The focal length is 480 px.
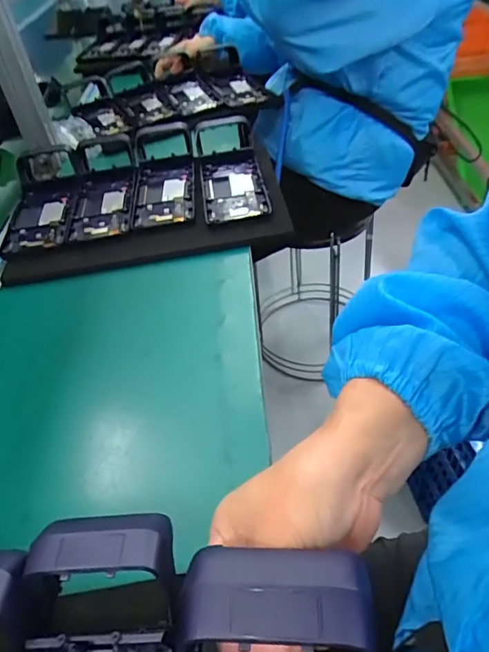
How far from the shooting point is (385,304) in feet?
0.911

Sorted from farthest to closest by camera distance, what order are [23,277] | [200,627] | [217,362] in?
[23,277]
[217,362]
[200,627]

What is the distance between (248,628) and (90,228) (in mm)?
526

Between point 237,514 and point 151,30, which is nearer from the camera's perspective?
point 237,514

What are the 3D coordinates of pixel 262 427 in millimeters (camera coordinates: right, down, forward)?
(14, 82, 389)

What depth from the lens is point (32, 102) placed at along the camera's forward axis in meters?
0.747

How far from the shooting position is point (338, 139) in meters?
0.931

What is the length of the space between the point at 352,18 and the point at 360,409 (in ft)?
2.735

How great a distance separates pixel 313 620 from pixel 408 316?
0.159 metres

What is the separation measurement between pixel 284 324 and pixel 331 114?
822mm

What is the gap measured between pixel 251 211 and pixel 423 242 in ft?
0.993

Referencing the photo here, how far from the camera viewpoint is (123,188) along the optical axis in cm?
67.8

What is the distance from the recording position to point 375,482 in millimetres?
241

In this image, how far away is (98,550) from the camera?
26.4 cm

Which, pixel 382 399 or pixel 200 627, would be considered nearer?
pixel 200 627

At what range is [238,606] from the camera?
196 mm

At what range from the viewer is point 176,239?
581 millimetres

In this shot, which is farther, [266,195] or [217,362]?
[266,195]

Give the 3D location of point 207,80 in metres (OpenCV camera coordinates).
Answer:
(-0.074, -0.490, 0.965)

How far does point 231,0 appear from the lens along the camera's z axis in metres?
1.461

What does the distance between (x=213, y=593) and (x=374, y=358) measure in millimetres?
141

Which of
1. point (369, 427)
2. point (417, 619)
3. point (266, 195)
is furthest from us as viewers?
point (266, 195)

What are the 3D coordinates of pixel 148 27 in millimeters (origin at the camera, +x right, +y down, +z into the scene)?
(-250, -780, 1267)
